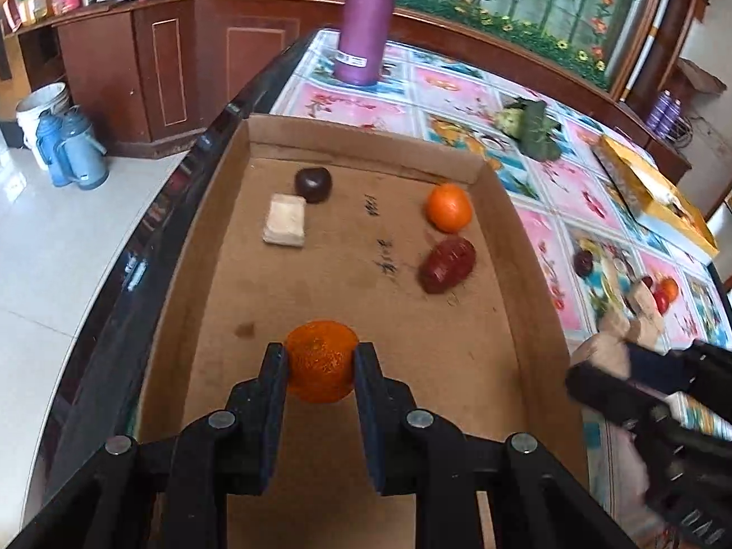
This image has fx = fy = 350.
Which side edge of the image does the wrinkled red date fail to be nearer to than the tangerine @ (x=320, y=346), left or right? left
If y coordinates were measured upward from the bottom edge of the photo, which of the tangerine @ (x=320, y=346) or the small dark fruit @ (x=311, y=182) would have the larger y? the small dark fruit
To start with the rightmost of the two items in the image, which should the arm pick up, the tangerine @ (x=320, y=346) or the wrinkled red date? the wrinkled red date
Suppose we store range-from-camera for the small dark fruit @ (x=311, y=182) and the tangerine @ (x=320, y=346). Which gets the minimum of the two ranges, the tangerine @ (x=320, y=346) or the small dark fruit @ (x=311, y=182)? the tangerine
Imagine wiping the image blank with a sideways stroke beginning at the right border. Does the cardboard tray @ (x=483, y=354) vanish ahead of the centre point? yes
